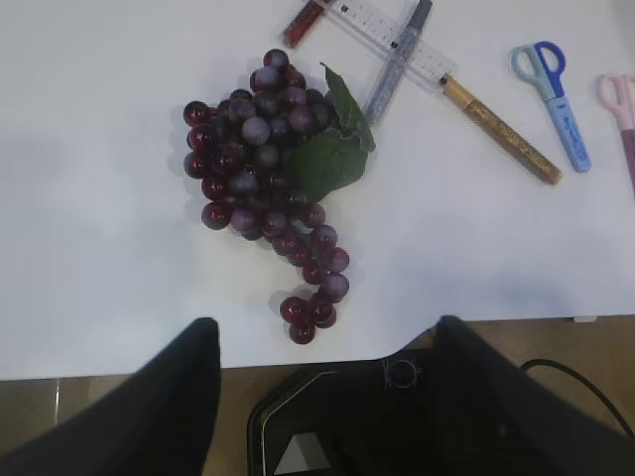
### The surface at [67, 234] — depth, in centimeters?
about 34.3 centimeters

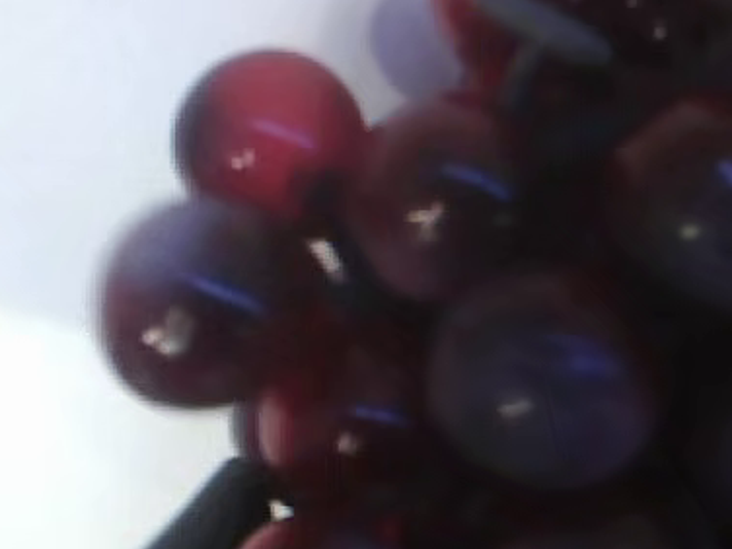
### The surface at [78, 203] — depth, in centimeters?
about 12.9 centimeters

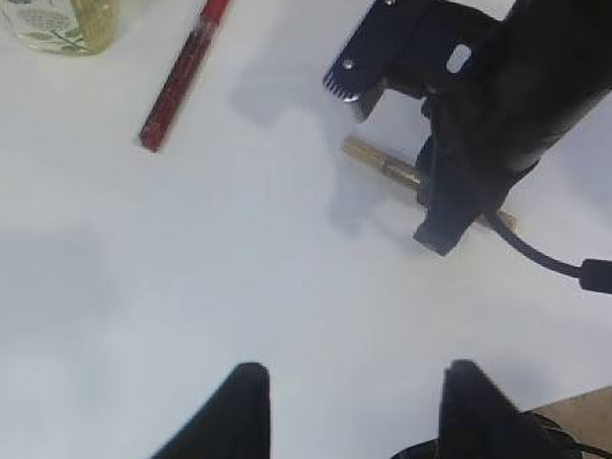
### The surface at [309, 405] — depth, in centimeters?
about 41.8 centimeters

